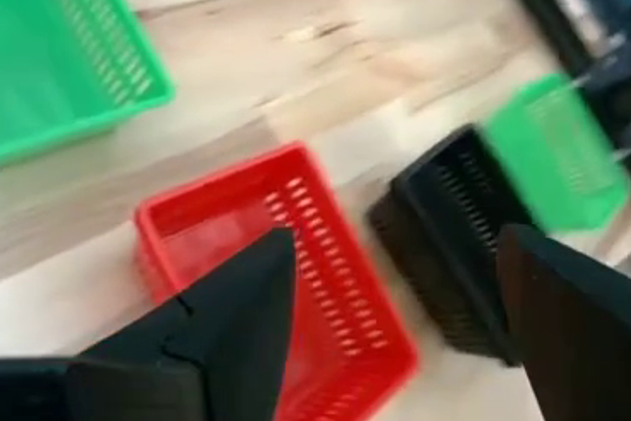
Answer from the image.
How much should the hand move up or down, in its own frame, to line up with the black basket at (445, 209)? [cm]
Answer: 15.1 cm down
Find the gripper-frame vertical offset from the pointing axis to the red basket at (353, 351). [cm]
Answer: 19.0 cm down
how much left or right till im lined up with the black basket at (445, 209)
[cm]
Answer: 7.5 cm right
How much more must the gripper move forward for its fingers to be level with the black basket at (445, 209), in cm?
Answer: 33.6 cm
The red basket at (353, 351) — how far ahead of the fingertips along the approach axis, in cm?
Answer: 20.1 cm
